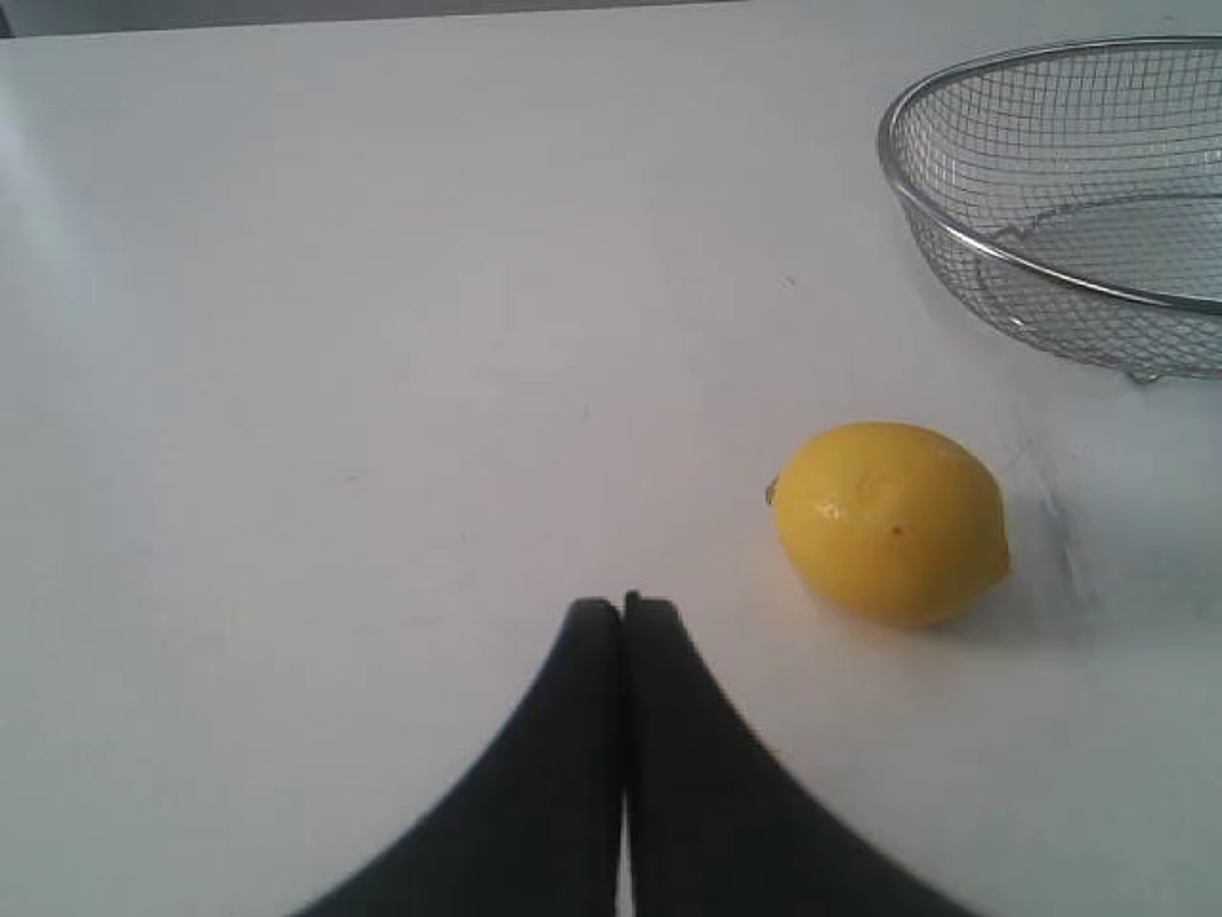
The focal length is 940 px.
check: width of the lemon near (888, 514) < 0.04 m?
No
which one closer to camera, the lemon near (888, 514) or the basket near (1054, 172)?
The lemon
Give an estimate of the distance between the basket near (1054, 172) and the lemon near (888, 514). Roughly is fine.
Roughly 28 cm
